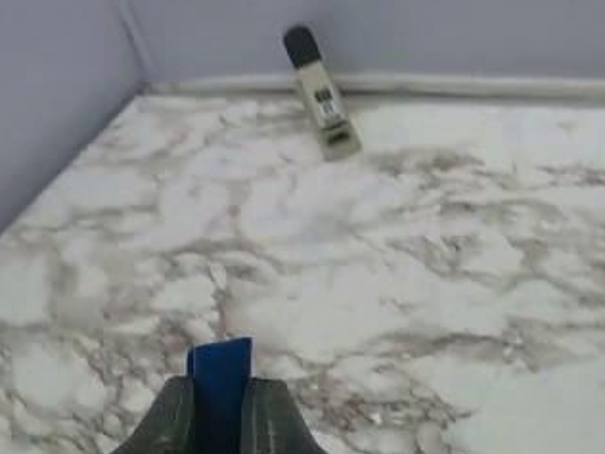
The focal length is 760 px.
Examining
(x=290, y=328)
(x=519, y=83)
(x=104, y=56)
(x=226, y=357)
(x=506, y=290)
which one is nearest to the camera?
(x=226, y=357)

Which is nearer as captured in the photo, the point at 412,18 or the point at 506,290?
the point at 506,290

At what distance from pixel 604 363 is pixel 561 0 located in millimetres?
301

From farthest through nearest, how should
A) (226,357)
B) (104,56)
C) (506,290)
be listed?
(104,56) > (506,290) > (226,357)

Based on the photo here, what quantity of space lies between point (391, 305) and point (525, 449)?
0.453ft

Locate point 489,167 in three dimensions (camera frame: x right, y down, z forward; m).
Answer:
(0.138, -0.043, 0.575)

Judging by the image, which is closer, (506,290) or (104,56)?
(506,290)

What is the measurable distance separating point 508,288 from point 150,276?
283mm

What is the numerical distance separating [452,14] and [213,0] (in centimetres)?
25.2

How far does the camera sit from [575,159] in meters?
0.552

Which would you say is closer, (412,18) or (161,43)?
(412,18)

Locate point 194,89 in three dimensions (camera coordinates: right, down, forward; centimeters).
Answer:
(-12.0, -15.0, 84.1)

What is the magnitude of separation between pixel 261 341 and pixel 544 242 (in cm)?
19.8

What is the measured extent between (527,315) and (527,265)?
0.042m

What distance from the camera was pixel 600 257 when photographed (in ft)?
1.565

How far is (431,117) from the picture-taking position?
0.648 m

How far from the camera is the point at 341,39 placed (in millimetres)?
724

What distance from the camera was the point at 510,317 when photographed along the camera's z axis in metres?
0.463

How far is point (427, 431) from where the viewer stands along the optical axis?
1.375ft

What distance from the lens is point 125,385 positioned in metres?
0.522

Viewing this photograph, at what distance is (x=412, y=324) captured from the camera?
0.483m

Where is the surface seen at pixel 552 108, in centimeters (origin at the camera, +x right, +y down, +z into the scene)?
(19.3, -9.1, 60.6)

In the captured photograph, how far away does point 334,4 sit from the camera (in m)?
0.700
